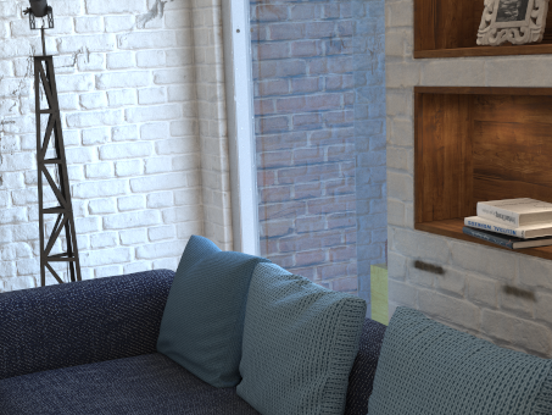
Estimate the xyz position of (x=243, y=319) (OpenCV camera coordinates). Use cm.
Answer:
(-10, 33, 312)

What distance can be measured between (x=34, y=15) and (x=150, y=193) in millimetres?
978

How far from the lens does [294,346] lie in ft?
8.82

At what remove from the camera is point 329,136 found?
12.6 ft

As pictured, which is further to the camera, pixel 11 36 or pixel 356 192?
pixel 11 36

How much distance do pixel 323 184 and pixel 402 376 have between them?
174 centimetres

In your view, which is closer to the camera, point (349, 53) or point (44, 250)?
point (349, 53)

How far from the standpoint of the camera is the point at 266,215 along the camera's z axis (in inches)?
172

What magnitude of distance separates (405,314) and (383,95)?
126cm

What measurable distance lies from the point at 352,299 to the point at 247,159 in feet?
6.22

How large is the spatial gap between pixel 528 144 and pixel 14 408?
160 cm

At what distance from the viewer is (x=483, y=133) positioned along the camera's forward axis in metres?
2.88

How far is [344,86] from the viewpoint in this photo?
3.71m

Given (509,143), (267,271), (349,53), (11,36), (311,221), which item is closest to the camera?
(509,143)

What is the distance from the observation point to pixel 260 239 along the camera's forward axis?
14.6 feet

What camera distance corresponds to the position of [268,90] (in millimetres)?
4238

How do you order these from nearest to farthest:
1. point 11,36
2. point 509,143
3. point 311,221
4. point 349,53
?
point 509,143
point 349,53
point 311,221
point 11,36

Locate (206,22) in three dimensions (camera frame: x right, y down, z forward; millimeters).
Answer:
(-290, -749, 4472)

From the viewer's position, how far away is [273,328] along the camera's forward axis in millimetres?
2806

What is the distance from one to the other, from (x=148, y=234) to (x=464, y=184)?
6.61 feet

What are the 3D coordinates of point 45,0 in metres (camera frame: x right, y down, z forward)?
(-0.85, -0.75, 3.95)

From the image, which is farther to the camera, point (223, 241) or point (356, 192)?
point (223, 241)

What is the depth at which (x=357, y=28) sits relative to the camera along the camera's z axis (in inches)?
142
